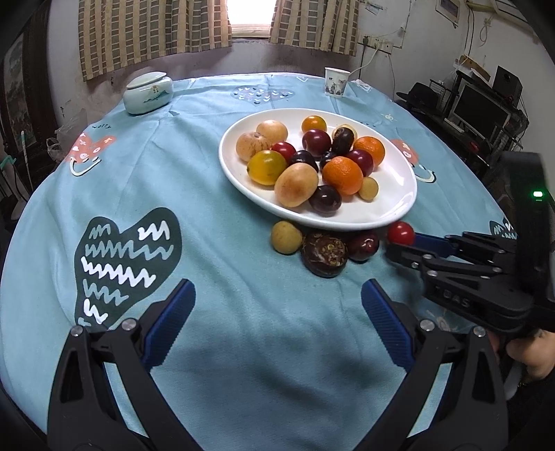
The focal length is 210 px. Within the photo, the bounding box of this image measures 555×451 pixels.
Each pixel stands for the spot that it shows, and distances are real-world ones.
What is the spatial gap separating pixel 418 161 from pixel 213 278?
393mm

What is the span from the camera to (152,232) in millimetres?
190

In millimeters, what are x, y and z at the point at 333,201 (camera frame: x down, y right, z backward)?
(-18, 54, -201)

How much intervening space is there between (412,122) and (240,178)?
0.48 m

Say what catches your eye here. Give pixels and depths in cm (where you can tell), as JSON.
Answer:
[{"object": "worktop", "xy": [242, 364], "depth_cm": 12.5}, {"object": "window", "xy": [250, 15]}]

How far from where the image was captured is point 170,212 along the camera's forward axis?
20.8 centimetres

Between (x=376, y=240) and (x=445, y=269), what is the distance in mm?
70

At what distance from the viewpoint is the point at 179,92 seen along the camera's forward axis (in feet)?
1.55

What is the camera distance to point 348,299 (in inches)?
6.39

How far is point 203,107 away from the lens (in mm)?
402

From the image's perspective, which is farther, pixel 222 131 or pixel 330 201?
pixel 222 131

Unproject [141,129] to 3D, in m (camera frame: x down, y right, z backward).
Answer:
(-0.180, -0.270, -0.335)

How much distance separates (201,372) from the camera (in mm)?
117

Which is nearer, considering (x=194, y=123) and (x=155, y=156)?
(x=155, y=156)

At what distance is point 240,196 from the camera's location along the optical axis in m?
0.23

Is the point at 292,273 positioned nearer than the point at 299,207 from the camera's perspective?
Yes

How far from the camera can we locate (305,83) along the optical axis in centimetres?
56.3

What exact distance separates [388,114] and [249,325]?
0.56 m
